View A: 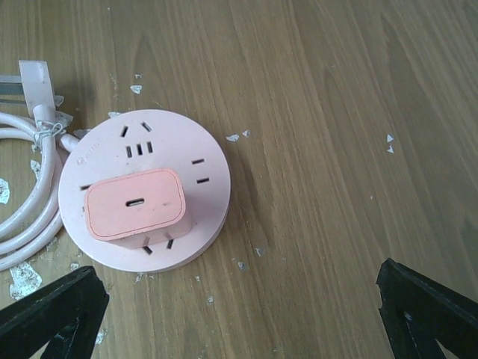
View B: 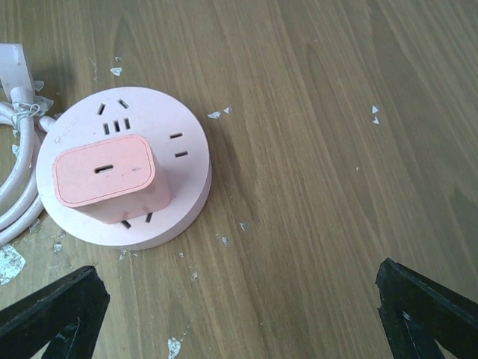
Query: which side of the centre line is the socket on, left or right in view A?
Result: left
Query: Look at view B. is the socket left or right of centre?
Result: left
